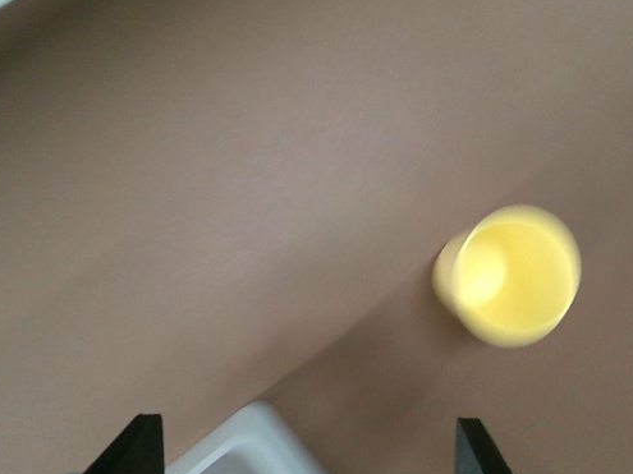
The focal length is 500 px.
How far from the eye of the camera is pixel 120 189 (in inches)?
14.53

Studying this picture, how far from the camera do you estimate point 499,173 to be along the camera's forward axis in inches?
14.84

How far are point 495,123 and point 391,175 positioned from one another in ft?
0.30

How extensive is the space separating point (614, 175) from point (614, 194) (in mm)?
15

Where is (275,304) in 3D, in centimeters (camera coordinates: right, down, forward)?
(-3.0, 5.0, 37.2)

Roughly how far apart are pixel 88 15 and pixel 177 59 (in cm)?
7.0

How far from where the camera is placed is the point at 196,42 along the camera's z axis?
0.37 metres

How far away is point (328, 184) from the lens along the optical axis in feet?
1.23

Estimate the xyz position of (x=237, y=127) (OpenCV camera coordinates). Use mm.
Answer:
(-58, -82, 372)

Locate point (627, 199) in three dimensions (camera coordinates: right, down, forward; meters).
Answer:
(0.247, -0.030, 0.379)

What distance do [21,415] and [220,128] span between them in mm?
253

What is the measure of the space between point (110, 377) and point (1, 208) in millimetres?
145

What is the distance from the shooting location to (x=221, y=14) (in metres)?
0.37

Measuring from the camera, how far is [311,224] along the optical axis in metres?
0.37

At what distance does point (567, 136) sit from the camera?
378 millimetres

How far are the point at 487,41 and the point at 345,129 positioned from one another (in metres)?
0.13

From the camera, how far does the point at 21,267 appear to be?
36.7cm

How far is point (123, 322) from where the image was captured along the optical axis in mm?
369
